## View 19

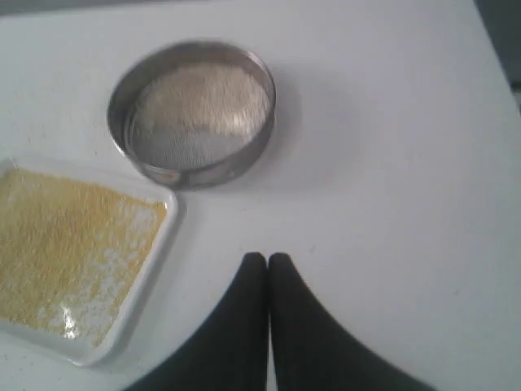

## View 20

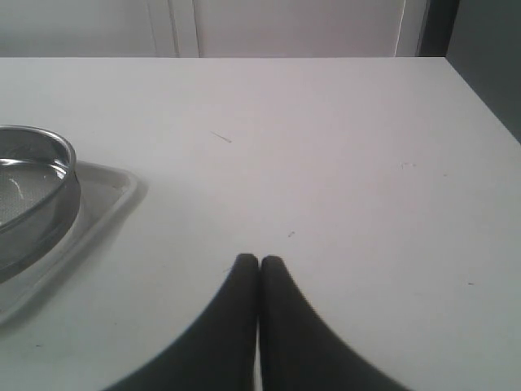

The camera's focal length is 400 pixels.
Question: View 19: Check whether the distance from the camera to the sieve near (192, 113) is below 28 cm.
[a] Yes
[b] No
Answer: b

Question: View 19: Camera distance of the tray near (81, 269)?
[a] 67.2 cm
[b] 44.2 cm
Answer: b

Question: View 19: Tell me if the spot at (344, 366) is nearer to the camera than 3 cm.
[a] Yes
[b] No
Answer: b

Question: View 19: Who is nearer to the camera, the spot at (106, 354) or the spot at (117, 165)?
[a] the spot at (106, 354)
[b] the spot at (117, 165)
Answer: a

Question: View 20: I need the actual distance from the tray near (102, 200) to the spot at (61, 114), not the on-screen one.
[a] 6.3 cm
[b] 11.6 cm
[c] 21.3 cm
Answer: c

